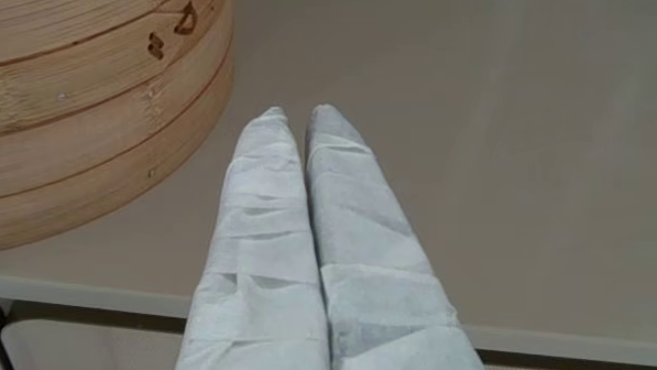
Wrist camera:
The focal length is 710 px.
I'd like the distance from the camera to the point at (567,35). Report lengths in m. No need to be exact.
~0.35 meters
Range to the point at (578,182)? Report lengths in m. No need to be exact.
~0.29 meters
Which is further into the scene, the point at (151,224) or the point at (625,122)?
the point at (625,122)
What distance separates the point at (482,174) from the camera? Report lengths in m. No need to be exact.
~0.29 meters
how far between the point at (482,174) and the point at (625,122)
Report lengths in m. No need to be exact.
~0.07 meters
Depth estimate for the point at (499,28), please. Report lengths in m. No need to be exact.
~0.35 meters
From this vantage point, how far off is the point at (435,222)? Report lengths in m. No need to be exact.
~0.28 meters
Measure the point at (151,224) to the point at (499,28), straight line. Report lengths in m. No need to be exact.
~0.20 meters
